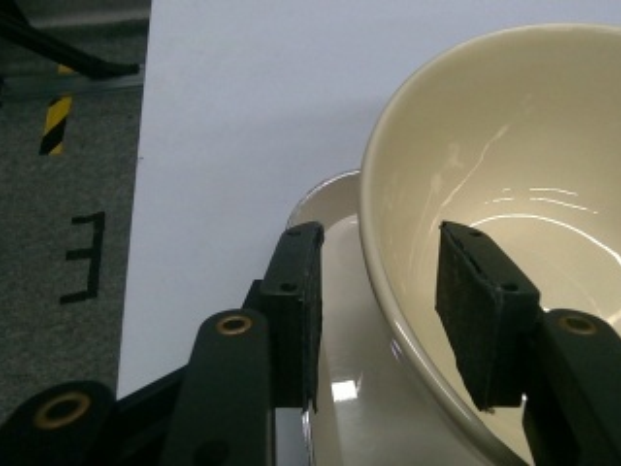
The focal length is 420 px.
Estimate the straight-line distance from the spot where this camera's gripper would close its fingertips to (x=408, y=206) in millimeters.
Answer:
18

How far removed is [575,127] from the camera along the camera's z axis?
0.405 ft

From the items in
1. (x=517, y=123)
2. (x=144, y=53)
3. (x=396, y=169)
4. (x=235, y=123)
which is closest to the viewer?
(x=396, y=169)

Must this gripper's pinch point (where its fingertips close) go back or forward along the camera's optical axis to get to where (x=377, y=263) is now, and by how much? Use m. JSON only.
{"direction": "back", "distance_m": 0.036}

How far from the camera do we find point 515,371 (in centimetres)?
7.0

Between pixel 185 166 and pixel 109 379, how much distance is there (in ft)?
2.309

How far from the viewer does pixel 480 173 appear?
131mm

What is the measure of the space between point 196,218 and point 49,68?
122.7cm

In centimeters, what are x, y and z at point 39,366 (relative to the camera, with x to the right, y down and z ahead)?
(-47.5, 23.4, 76.6)

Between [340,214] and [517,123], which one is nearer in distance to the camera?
[517,123]

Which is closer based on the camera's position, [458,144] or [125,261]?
[458,144]

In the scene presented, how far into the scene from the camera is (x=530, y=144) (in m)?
0.129

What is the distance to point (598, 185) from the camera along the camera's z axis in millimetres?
131

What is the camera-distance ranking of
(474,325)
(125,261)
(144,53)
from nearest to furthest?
1. (474,325)
2. (125,261)
3. (144,53)

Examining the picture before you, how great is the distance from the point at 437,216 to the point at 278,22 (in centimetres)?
14.7

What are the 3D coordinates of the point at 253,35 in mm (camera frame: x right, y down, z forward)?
(-29, -99, 213)

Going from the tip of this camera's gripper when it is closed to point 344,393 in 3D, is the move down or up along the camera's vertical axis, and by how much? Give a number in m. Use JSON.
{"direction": "down", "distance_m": 0.042}

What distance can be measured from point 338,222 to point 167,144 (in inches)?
3.21

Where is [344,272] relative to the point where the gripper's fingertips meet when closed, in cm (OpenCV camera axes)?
(-0.6, 0.7, 3.5)

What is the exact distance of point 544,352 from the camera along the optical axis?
0.063m

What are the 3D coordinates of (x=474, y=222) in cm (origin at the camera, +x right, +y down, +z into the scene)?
(5.5, -0.4, 13.8)

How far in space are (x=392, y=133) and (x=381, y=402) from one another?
0.079 m

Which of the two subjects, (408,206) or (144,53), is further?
(144,53)

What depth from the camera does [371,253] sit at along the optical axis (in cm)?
7.7

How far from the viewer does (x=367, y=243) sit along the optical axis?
78 millimetres

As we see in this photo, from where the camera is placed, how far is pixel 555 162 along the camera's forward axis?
0.132 metres

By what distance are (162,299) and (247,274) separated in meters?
0.030
